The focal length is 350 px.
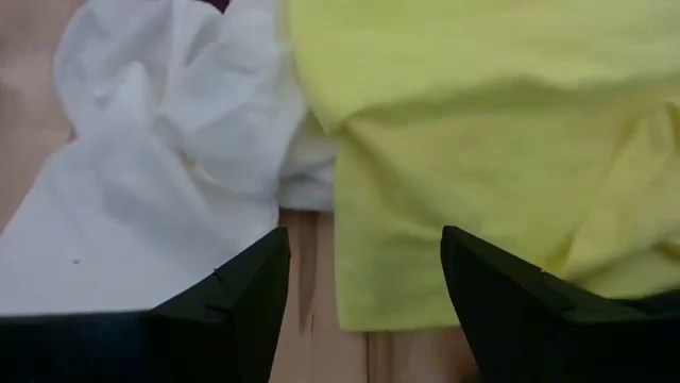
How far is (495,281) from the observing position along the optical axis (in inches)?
3.03

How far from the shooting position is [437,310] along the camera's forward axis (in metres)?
0.167

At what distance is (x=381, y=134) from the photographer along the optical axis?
0.496 feet

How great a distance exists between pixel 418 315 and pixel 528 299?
0.108 meters

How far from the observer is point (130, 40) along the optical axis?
191 millimetres

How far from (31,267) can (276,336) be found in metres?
0.174

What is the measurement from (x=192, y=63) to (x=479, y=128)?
14.5cm

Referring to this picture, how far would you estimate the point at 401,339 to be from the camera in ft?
0.540

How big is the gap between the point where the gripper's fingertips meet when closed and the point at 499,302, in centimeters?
4.2

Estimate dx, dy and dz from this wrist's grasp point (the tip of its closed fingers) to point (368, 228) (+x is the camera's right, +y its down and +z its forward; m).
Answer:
(0.003, -0.001, 0.051)

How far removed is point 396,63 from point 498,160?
0.216ft

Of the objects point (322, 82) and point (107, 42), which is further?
point (107, 42)

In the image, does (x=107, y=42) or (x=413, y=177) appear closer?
(x=413, y=177)

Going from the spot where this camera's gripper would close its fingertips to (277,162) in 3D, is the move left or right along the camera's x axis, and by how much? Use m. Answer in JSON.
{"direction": "left", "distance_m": 0.039}

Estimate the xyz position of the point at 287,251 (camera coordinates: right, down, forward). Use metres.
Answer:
(-0.014, 0.016, 0.093)

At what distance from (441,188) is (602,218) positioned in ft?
0.267

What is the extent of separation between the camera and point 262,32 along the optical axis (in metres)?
0.164

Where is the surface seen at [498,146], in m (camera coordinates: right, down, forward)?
(0.076, -0.021, 0.162)

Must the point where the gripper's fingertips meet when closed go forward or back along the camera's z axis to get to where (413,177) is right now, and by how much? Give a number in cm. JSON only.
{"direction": "forward", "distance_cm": 4.4}

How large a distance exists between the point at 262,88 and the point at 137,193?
90 millimetres

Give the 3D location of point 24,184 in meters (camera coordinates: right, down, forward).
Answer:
(-0.182, -0.004, 0.198)

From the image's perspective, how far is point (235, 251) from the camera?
0.175 meters

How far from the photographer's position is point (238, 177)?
0.167 m

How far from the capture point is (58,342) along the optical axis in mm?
35
